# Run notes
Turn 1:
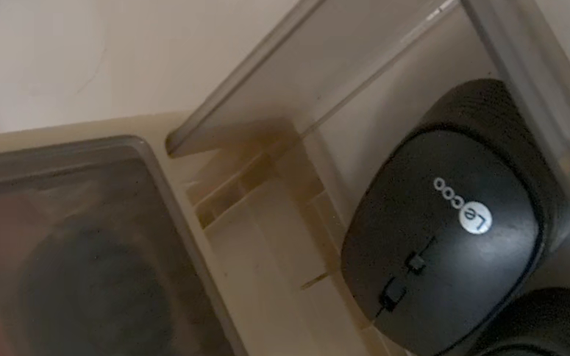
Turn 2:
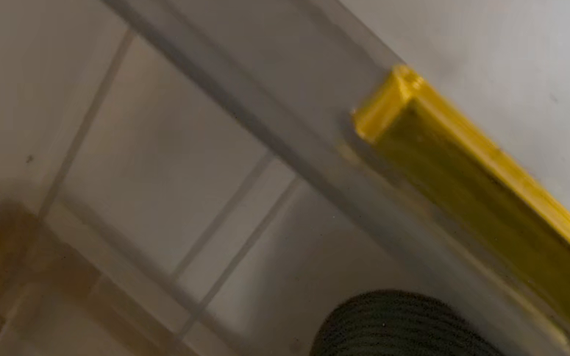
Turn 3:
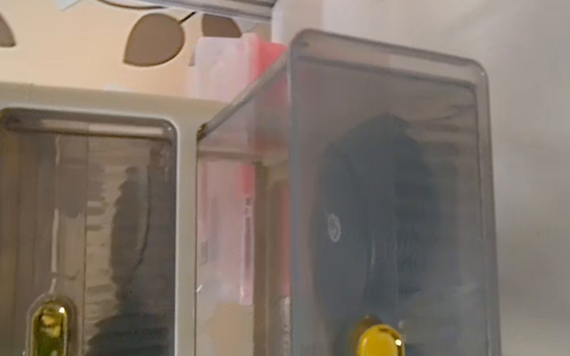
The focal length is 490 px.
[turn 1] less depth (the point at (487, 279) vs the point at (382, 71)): The point at (487, 279)
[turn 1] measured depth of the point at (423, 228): 15 cm
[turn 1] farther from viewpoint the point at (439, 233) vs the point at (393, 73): The point at (393, 73)
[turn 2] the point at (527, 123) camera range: 11 cm
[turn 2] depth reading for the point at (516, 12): 11 cm
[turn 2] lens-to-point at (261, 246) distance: 15 cm
